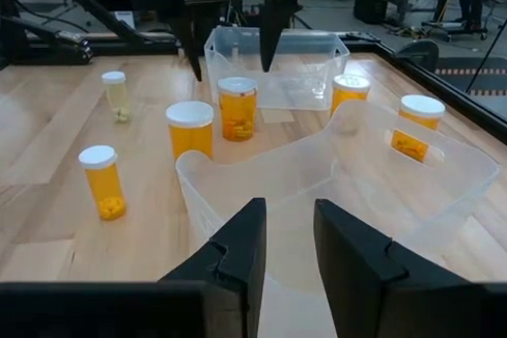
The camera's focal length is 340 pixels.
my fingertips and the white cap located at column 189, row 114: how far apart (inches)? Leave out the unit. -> 9.1
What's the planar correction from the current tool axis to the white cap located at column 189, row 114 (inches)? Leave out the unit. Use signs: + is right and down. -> (-3.1, 0.9)
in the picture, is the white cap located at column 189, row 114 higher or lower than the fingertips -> higher
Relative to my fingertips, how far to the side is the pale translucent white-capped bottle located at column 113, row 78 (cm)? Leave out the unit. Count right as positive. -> -19.3
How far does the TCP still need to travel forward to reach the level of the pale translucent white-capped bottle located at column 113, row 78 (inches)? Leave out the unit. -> 12.8
